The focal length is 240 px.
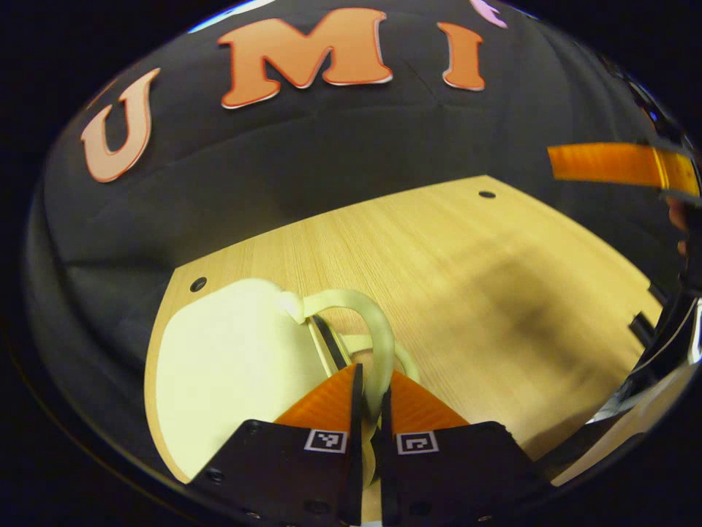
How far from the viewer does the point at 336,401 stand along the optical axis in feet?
0.331

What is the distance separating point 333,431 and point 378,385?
0.049 metres

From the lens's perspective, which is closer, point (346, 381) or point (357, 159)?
point (346, 381)

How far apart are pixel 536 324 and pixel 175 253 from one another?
90.0 cm

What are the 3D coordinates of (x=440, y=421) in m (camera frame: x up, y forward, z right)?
(-0.081, 0.077, 0.038)

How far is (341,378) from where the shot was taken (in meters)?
0.128

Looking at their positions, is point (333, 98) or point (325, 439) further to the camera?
point (333, 98)

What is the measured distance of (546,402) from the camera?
17.0 centimetres

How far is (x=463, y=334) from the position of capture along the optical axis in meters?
0.293

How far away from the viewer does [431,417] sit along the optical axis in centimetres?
8.2

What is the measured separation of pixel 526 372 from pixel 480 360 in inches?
2.91

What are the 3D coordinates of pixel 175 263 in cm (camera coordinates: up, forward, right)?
(0.3, 60.3, -57.4)

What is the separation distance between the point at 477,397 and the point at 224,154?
0.708 meters

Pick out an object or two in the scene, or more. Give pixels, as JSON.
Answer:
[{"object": "small cream suitcase", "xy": [235, 359]}, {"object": "pale wooden bench", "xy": [461, 263]}]

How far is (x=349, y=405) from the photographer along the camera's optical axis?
0.097 meters

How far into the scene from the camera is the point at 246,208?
570 mm

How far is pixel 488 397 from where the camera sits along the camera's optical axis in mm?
211

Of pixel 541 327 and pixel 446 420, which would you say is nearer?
pixel 446 420
